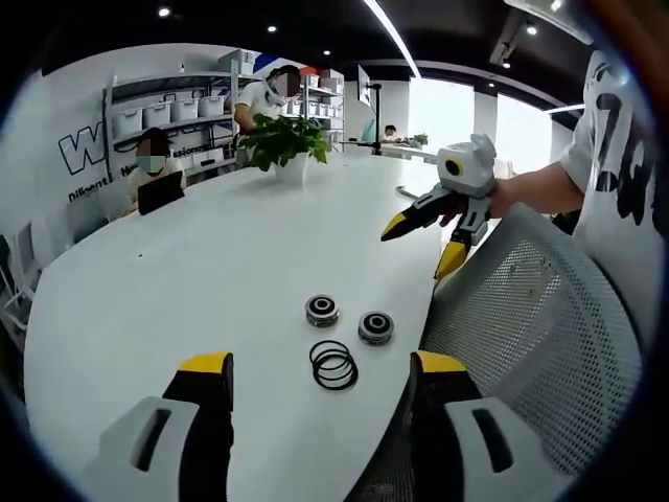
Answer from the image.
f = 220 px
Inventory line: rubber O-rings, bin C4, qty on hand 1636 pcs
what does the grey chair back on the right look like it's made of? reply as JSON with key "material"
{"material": "mesh"}
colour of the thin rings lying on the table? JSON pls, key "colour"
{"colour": "black"}
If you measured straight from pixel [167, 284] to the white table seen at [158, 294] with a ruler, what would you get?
About 28 mm apart.
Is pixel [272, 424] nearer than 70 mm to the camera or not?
no
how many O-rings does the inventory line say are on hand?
1636 pcs
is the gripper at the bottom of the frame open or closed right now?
It's open, with its two jaws well apart.
